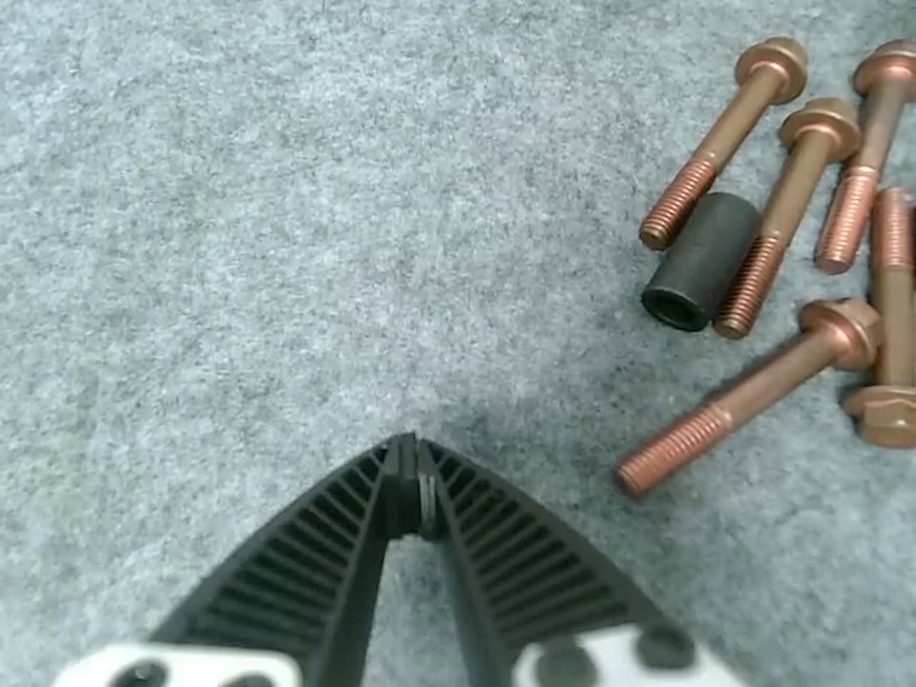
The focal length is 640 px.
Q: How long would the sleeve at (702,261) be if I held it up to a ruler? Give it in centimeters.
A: 3.7
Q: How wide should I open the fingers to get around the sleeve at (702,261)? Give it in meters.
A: 0.018
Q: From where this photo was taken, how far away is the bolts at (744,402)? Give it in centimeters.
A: 15.4
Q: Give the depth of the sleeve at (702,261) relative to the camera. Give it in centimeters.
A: 16.1
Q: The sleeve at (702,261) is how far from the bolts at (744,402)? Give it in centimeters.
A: 3.6
